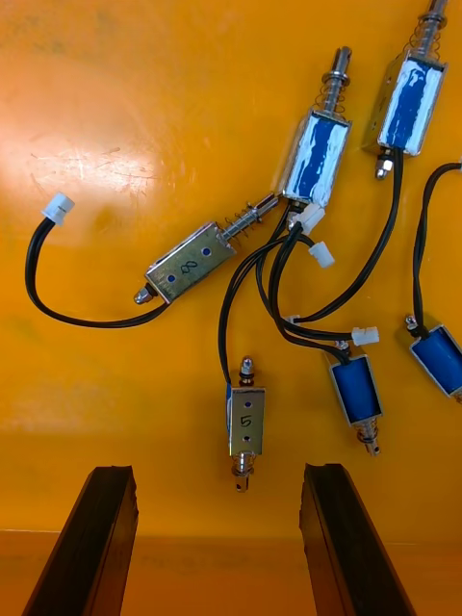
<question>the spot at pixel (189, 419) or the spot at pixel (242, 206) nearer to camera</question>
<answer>The spot at pixel (242, 206)</answer>
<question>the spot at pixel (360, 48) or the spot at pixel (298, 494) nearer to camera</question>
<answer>The spot at pixel (360, 48)</answer>
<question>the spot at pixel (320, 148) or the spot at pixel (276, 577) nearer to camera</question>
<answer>The spot at pixel (320, 148)</answer>
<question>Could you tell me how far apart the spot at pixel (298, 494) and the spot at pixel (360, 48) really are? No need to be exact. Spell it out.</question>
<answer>Eighteen centimetres</answer>
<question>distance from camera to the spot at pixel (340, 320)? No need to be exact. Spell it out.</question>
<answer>Fifteen centimetres</answer>
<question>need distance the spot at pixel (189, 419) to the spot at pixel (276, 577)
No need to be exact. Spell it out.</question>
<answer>Eight centimetres</answer>
